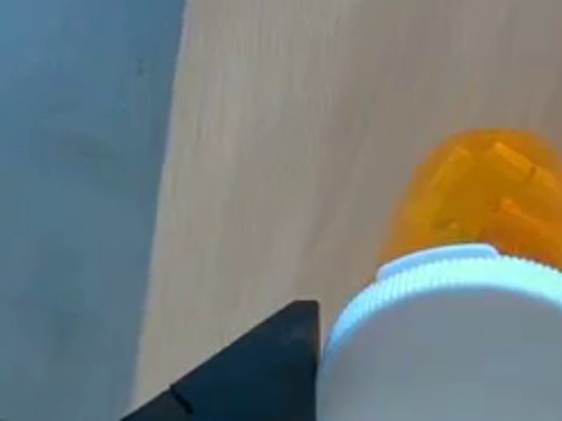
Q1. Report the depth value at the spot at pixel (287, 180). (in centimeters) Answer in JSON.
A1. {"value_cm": 20.9}

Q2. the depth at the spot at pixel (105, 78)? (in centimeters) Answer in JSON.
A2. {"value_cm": 140.5}

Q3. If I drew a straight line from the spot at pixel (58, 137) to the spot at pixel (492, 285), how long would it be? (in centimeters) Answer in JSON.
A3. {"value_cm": 147.9}

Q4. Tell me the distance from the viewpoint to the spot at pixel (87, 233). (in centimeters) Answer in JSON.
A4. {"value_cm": 151.6}

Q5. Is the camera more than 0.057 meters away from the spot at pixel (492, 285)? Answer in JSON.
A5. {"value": true}

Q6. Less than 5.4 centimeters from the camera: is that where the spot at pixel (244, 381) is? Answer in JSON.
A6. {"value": false}

